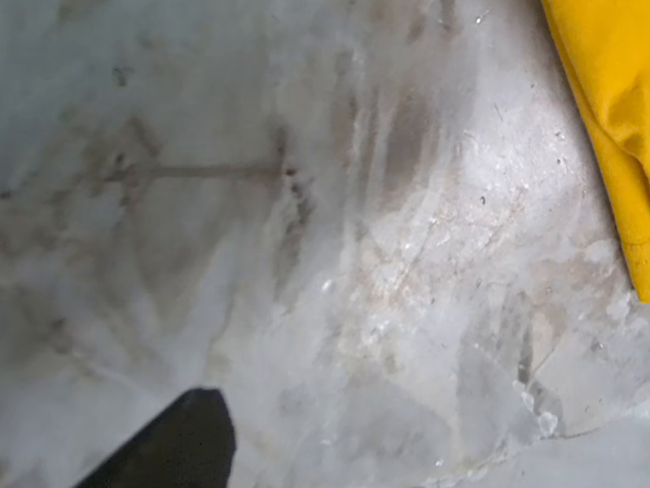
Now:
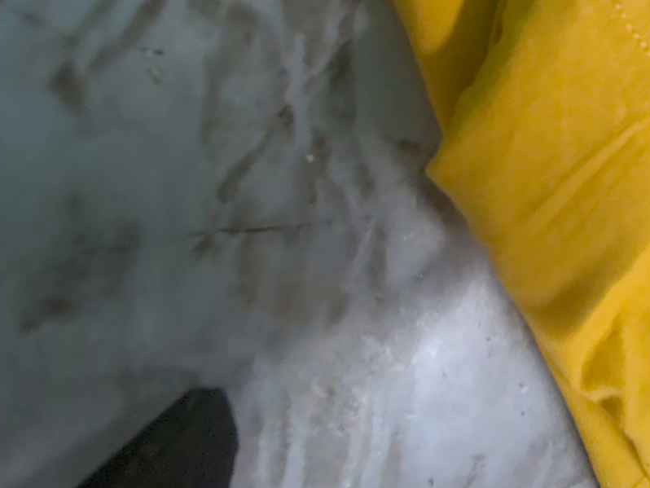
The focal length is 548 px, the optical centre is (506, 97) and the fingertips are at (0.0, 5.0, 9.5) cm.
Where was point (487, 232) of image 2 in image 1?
out of view
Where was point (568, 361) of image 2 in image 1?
[596, 93]
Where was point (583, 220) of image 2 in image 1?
out of view
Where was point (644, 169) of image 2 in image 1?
out of view
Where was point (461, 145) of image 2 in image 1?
out of view
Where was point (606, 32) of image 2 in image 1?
out of view
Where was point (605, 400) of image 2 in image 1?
[628, 139]
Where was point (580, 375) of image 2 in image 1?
[606, 113]
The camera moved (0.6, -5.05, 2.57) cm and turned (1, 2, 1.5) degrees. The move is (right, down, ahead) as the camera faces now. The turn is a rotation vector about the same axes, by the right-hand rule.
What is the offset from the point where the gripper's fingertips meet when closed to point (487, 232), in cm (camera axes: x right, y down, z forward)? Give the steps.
In image 1: out of view, so can't triangulate
Depth ≈ 10.1 cm
Right of the camera ≈ -0.4 cm
Down from the camera ≈ 2.3 cm
Offset = (right, down, depth) - fingertips = (-0.4, 2.3, 10.1) - (0.0, 5.0, 9.5) = (-0.4, -2.7, 0.6) cm
Between the fingers? no
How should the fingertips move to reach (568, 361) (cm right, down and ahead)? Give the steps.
In image 1: (596, 93)
Lens distortion: small
With the camera's turn undone = (596, 93) rotated by (-1, -2, -1.5) degrees = (576, 100)
Shift in y = 100 - 361 = -261 px
Pixels from centre = 100 - 97 = 3 px
Depth = (focal length · move down - pixels from centre · move ahead) / shift = (548 · (-5.05) - 3 · 2.57) / (-261) = (-2767.4 - 7.71) / (-261) = -2775.11 / (-261) = 10.6 cm
Right of the camera ≈ 1.2 cm
Down from the camera ≈ 4.8 cm
Offset = (right, down, depth) - fingertips = (1.2, 4.8, 10.6) - (0.0, 5.0, 9.5) = (1.2, -0.2, 1.1) cm
Between the fingers? maybe
